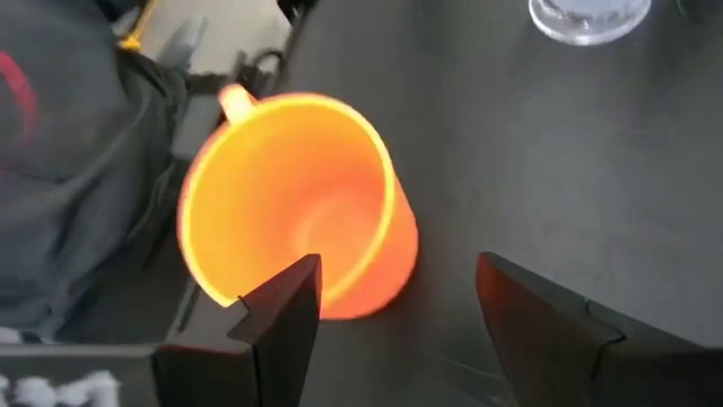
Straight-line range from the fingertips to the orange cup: 10.1 centimetres.
